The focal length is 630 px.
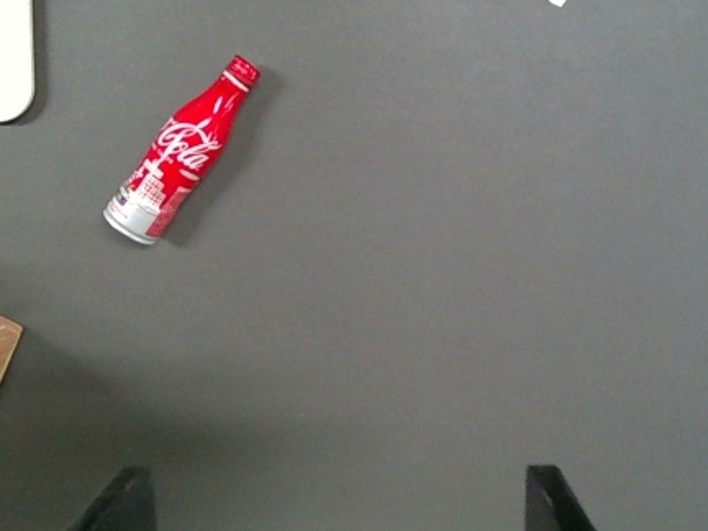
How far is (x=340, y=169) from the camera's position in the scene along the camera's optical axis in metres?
0.597

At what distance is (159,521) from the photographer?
65.2 centimetres

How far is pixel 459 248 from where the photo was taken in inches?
23.91

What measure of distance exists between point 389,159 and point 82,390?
37.7 centimetres

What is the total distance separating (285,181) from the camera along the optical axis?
0.599 meters

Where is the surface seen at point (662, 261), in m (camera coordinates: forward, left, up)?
(0.608, -0.303, 0.004)

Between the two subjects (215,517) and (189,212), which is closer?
(189,212)

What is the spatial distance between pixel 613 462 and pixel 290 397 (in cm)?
33.8

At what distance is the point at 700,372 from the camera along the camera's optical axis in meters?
0.626

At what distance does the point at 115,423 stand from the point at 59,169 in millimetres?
254

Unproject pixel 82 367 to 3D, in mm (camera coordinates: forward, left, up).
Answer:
(626, 266, -101)

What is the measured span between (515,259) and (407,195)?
0.401 ft

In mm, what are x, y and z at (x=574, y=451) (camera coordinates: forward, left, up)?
(640, -226, -191)

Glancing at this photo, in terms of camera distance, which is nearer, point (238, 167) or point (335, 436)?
point (238, 167)

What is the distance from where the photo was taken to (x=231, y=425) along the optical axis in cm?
63.5

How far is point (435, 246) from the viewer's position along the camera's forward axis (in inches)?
23.91

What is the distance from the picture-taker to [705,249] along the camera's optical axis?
0.606 m

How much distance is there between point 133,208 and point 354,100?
221mm

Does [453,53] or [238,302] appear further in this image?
[238,302]

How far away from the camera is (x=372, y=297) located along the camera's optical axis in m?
0.615

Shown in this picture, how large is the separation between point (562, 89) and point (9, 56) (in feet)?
1.673
